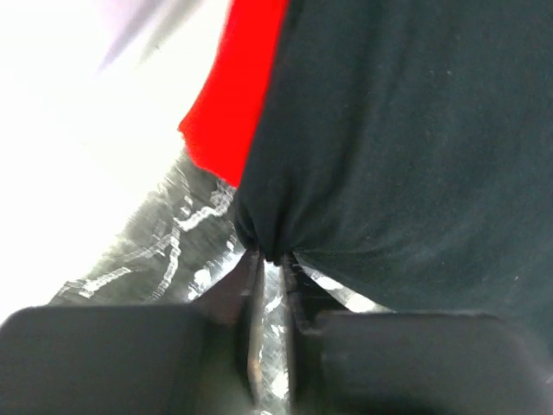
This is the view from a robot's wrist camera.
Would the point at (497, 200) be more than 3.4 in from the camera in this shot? Yep
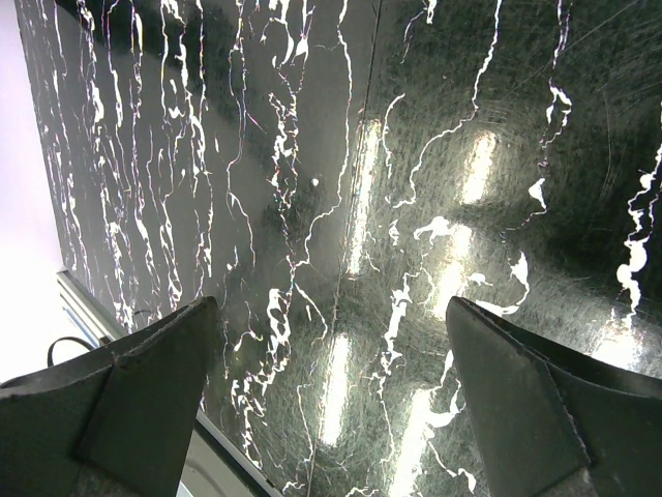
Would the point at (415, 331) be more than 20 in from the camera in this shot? Nope
